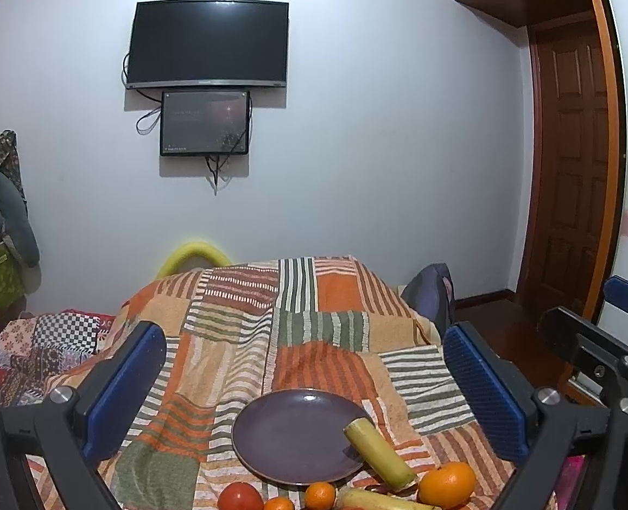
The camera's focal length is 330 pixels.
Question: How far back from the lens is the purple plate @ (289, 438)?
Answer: 40.8 cm

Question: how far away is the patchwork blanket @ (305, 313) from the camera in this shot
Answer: 74.2 cm

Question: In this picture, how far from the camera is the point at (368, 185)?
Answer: 164.0 cm

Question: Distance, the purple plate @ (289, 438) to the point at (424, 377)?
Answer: 26.5 cm

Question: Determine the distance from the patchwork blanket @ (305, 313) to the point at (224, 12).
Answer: 130.7 cm

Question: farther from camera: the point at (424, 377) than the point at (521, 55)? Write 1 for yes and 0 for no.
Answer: 0

